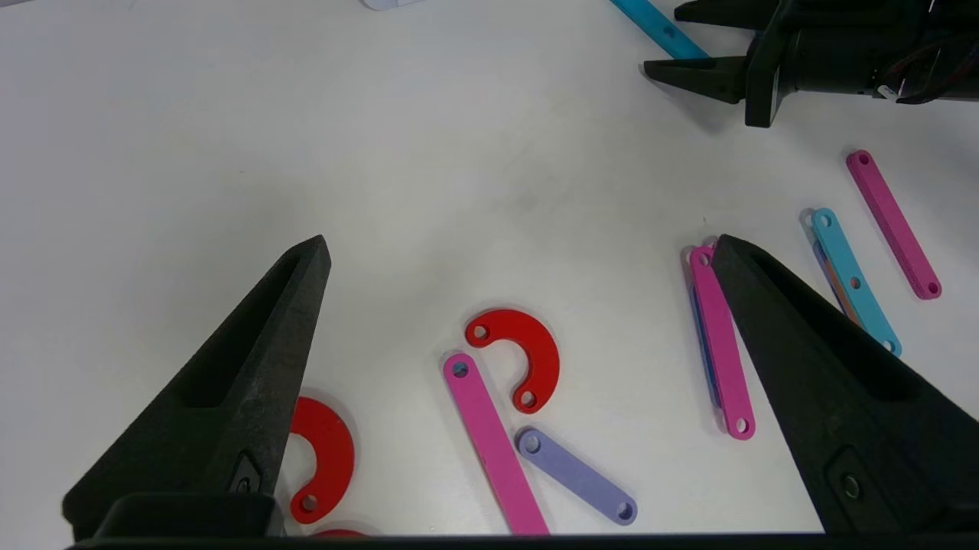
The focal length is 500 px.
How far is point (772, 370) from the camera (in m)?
0.100
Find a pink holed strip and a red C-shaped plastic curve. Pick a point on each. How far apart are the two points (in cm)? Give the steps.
Pink holed strip: at (477, 411), depth ≈ 29.3 cm
Red C-shaped plastic curve: at (317, 425), depth ≈ 27.7 cm
Gap across the image ≈ 9.0 cm
Depth gap = 29.3 − 27.7 = 1.6 cm
Total distance = √(gap across the image² + depth gap²) = √(9.0² + 1.6²) = 9.1 cm
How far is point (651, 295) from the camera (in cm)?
33.8
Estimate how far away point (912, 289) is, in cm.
37.8
